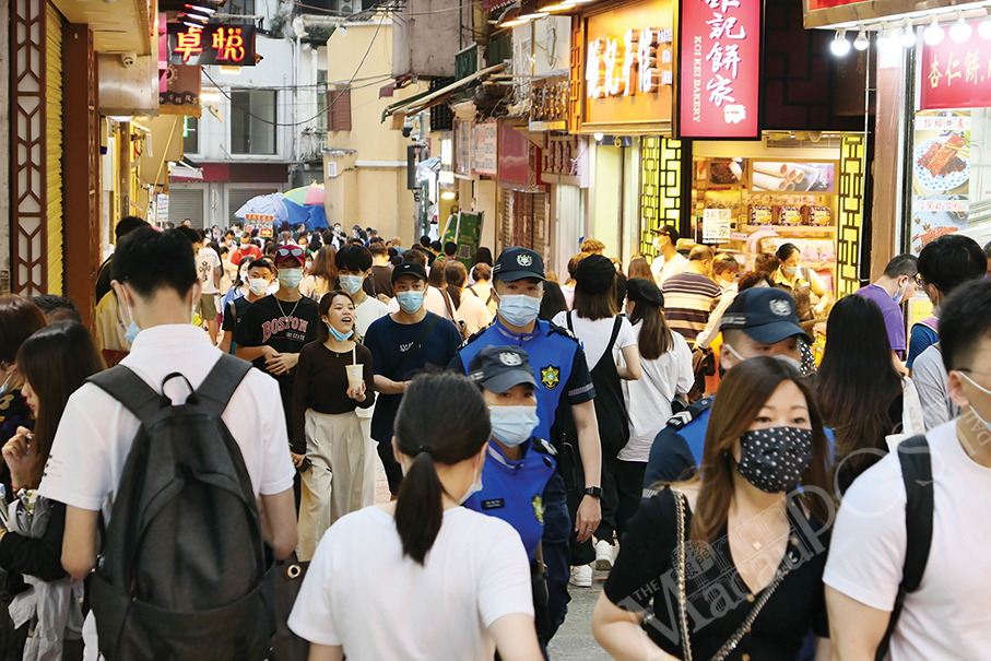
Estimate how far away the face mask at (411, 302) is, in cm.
960.0
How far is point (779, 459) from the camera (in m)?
3.408
